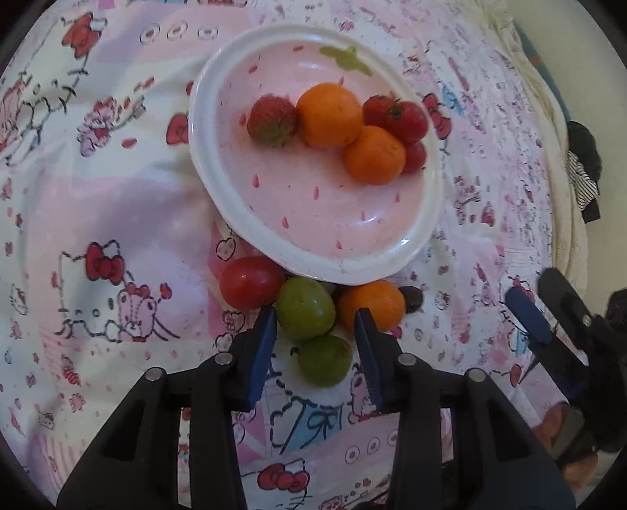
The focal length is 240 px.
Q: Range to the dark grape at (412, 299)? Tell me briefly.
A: 17.3 cm, roughly.
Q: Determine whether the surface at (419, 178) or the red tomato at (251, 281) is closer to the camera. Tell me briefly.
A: The red tomato at (251, 281), it seems.
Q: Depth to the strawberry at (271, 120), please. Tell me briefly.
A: Roughly 11.6 cm.
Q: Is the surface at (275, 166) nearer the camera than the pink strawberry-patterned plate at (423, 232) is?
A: yes
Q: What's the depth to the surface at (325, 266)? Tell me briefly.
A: I'd estimate 13.4 cm.
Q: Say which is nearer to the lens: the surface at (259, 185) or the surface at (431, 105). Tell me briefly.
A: The surface at (259, 185) is nearer.
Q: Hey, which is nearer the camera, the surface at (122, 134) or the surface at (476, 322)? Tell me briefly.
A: Should be the surface at (122, 134).
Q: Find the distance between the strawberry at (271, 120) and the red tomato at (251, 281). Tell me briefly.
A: That's roughly 8.6 cm.
